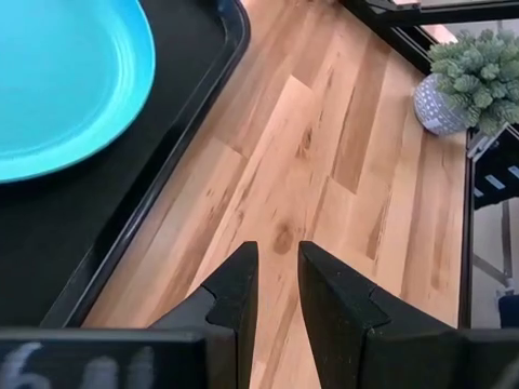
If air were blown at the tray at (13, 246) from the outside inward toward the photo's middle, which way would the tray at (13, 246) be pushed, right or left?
right
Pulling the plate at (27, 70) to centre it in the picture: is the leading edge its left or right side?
right
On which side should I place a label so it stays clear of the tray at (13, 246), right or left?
right
